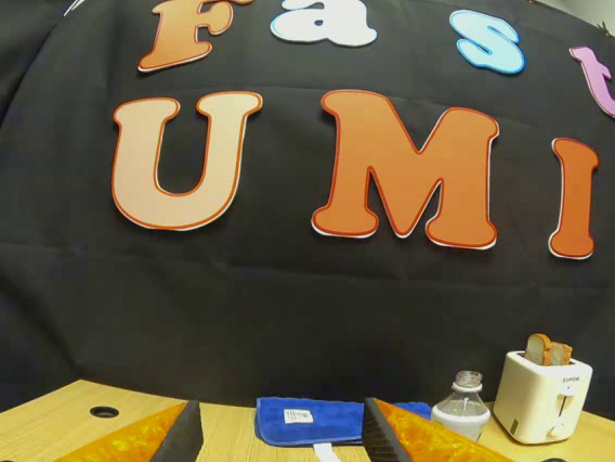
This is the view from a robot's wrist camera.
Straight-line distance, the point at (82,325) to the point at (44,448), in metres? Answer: approximately 0.327 metres
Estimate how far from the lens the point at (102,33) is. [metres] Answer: approximately 0.614 metres
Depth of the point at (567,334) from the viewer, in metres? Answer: approximately 0.540 metres
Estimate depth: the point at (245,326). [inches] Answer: approximately 23.4 inches
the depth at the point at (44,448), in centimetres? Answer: approximately 27.8 centimetres
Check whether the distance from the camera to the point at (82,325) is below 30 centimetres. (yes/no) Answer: no
